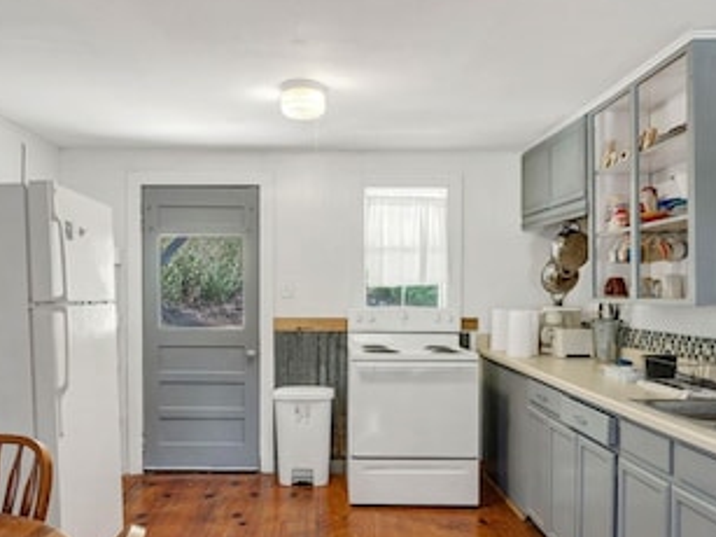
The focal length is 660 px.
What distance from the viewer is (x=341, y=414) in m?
4.67

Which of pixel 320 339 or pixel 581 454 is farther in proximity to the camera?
pixel 320 339

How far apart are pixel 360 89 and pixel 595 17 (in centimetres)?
117

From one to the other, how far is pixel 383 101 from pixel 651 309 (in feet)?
5.77

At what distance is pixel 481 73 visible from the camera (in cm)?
314

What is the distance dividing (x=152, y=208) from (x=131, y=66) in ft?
5.78

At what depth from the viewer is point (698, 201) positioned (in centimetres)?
266

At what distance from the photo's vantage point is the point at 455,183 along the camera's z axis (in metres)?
4.77

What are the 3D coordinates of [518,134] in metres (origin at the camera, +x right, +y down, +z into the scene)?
(1.01, -0.84, 4.34)

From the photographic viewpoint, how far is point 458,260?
186 inches

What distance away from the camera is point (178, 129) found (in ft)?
13.3

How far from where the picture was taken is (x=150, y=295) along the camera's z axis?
452 cm

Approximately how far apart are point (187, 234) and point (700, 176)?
3.18 meters

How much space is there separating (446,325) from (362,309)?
61 centimetres

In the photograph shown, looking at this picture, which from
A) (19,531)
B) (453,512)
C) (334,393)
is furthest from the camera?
(334,393)

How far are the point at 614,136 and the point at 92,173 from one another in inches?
132

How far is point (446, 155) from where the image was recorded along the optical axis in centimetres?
479

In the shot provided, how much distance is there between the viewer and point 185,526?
346 cm

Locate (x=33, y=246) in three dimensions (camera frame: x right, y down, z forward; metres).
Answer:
(-1.26, -0.08, 2.48)

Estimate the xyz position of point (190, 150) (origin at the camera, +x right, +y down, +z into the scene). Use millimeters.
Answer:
(-1181, -808, 4596)

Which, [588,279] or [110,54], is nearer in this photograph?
[110,54]

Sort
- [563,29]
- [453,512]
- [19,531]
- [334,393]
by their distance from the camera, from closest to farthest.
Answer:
[19,531] < [563,29] < [453,512] < [334,393]

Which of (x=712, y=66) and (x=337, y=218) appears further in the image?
(x=337, y=218)
